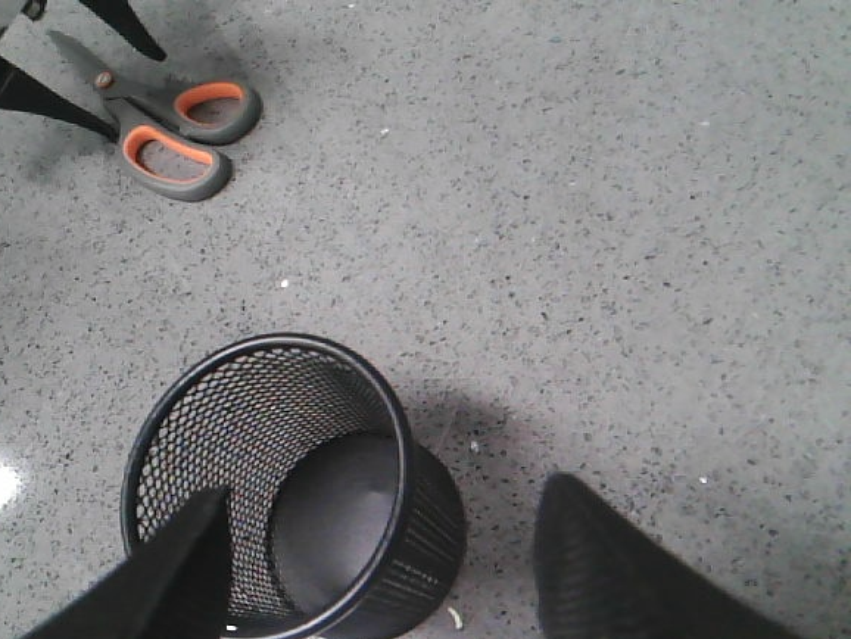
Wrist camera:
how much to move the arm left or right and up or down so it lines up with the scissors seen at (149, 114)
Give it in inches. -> left by 5.2 and up by 1.8
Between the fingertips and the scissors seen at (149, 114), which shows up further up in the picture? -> the scissors seen at (149, 114)
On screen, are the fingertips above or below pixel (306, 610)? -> above
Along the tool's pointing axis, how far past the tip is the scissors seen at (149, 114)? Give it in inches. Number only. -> 13.4
